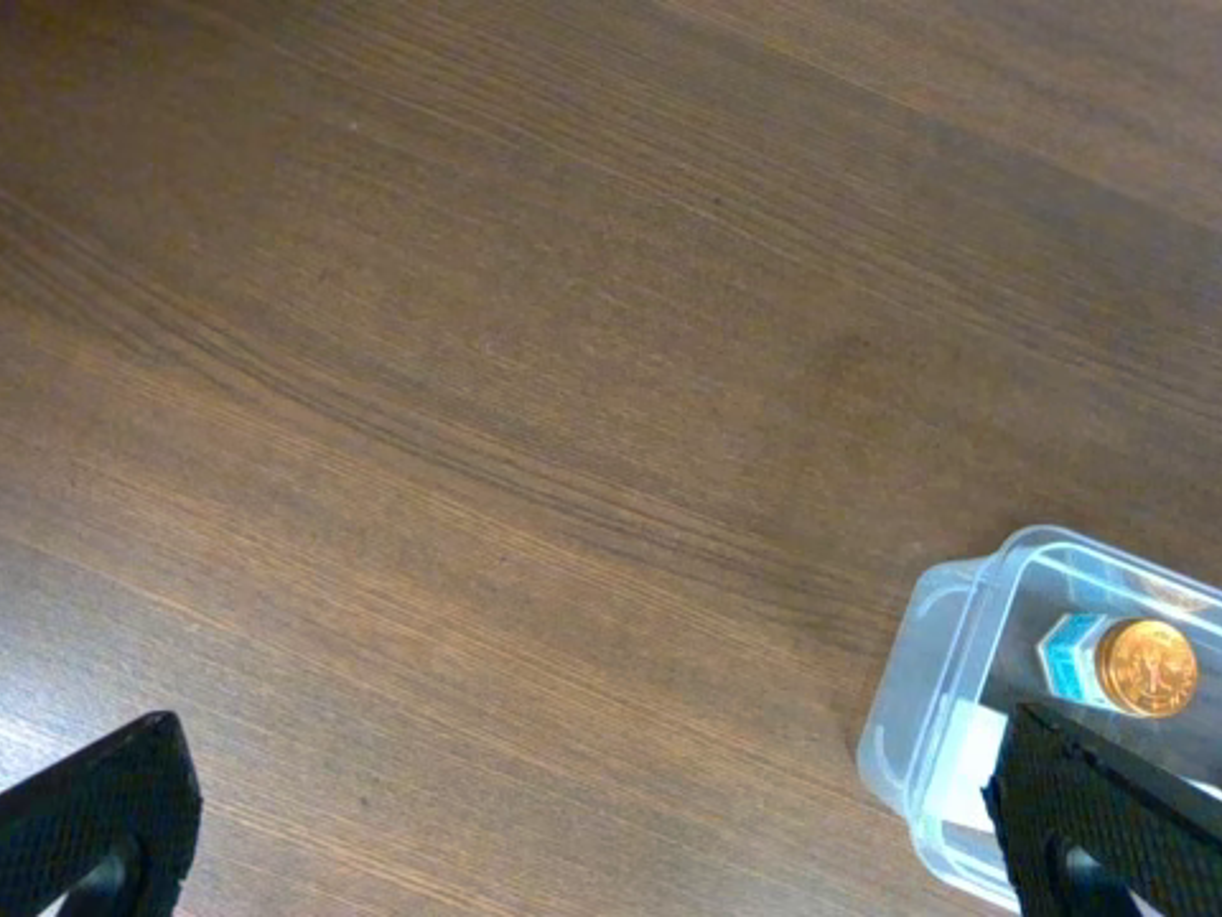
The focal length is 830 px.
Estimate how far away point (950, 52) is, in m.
0.44
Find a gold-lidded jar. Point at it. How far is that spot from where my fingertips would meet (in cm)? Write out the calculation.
Where the fingertips would meet: at (596, 752), depth: about 9.5 cm
Gold-lidded jar: at (1146, 653), depth: about 33.9 cm
Forward = object depth - fingertip depth = 33.9 - 9.5 = 24.4 cm
Right of the fingertips: about 22.6 cm
Down from the fingertips: about 4.6 cm
Straight-line distance = sqrt(forward^2 + right^2 + down^2) = sqrt(24.4^2 + 22.6^2 + 4.6^2) = 33.6 cm
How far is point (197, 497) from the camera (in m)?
0.39
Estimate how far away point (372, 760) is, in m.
0.38
